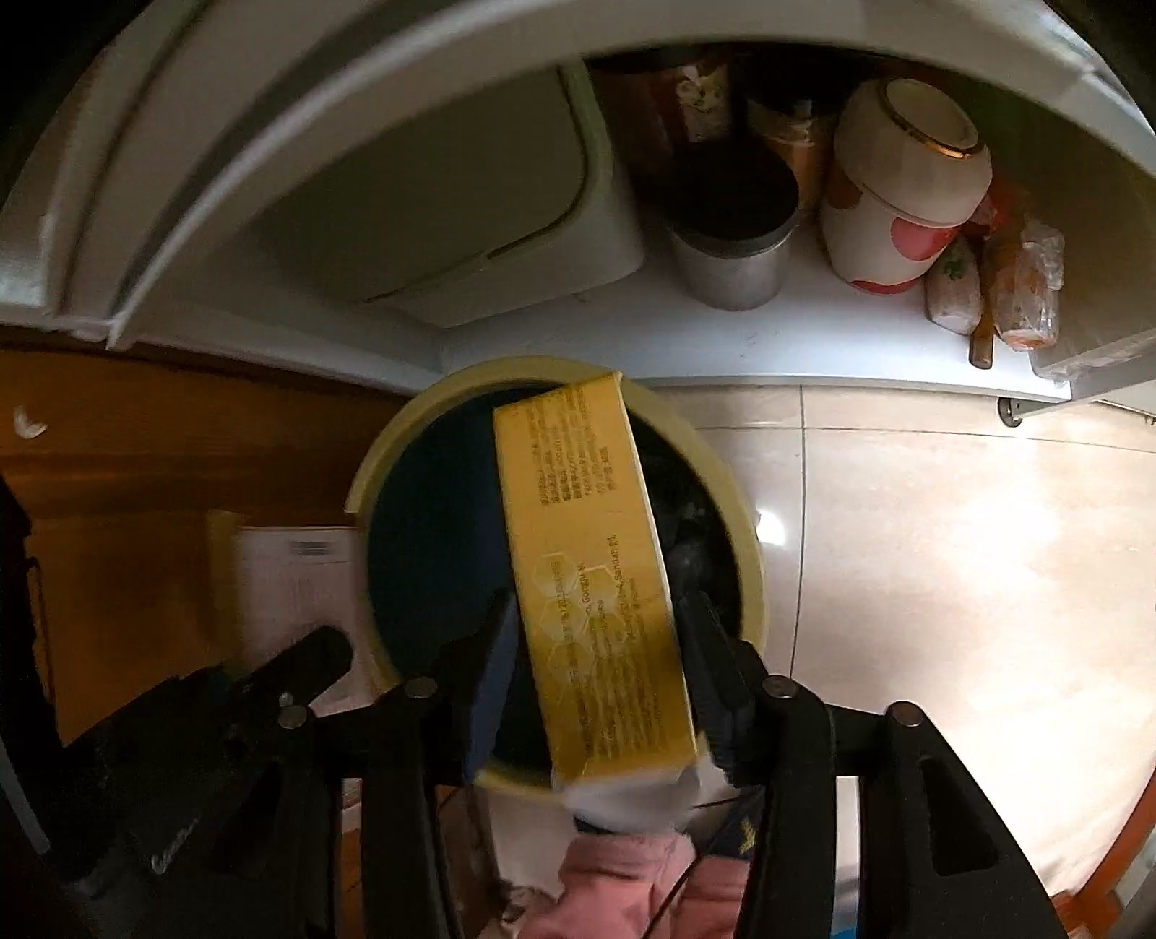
**Tell me if the yellow box would slide into a 60 mm opening without touching the sides. Answer yes or no.**
Yes.

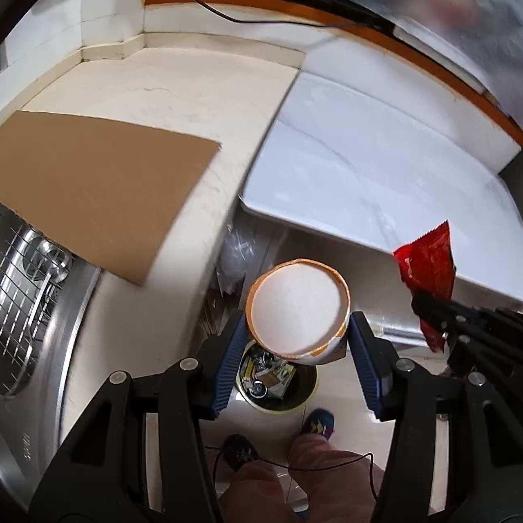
**Tell me if the paper cup at (x=297, y=309) would slide into a 20 mm opening without touching the sides. Answer yes or no.**
No.

